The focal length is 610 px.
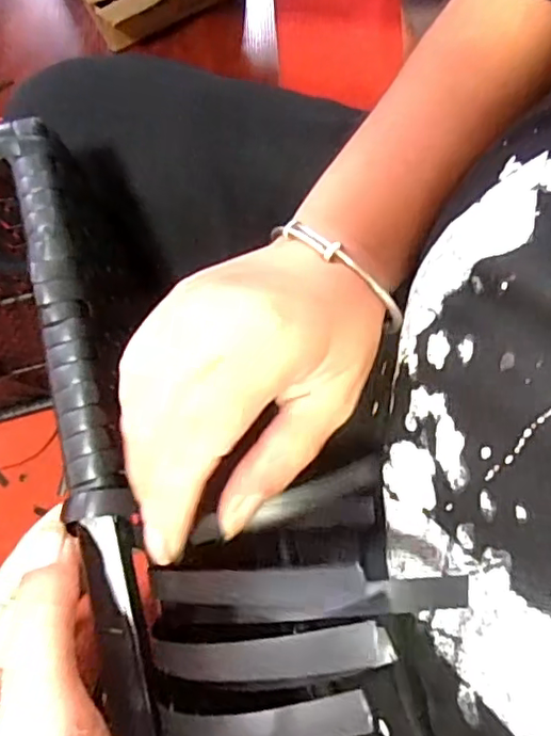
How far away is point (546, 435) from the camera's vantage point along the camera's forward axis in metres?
0.17

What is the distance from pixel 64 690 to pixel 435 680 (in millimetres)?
112

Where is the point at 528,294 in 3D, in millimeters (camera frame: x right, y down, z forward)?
(76, -24, 183)

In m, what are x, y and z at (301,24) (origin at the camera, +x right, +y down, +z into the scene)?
(0.047, -0.608, 0.978)

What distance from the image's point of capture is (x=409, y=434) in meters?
0.23

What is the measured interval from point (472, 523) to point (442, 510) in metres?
0.02

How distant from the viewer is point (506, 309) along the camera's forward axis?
19.0 centimetres

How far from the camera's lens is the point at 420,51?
0.28 m

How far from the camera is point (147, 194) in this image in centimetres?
37.4

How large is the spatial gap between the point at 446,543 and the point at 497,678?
41mm

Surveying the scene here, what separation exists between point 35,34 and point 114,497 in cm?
102.7

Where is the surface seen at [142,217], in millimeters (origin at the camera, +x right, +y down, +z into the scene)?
(-85, -99, 377)

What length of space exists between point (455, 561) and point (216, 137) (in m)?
0.28

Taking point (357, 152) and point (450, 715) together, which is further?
point (357, 152)

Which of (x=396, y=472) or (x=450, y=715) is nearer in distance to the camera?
(x=450, y=715)

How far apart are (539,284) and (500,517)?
6.9cm

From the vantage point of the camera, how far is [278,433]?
0.735 ft

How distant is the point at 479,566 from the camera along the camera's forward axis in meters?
0.20

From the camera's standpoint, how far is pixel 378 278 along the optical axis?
247mm

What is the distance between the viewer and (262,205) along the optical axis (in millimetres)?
369
